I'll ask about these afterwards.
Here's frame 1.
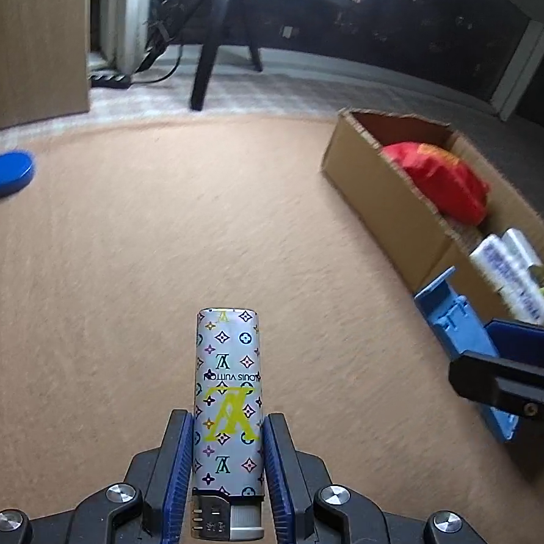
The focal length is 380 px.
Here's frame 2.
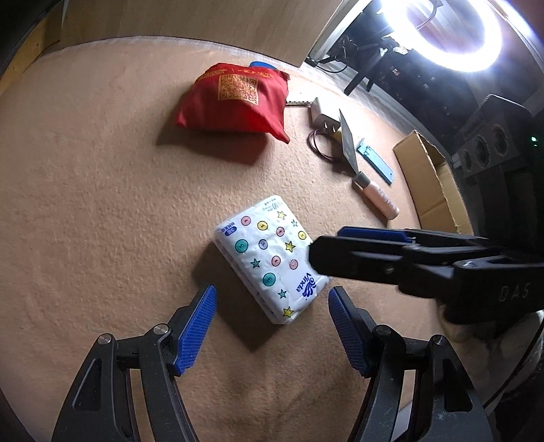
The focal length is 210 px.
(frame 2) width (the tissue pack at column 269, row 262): 7.1 centimetres.
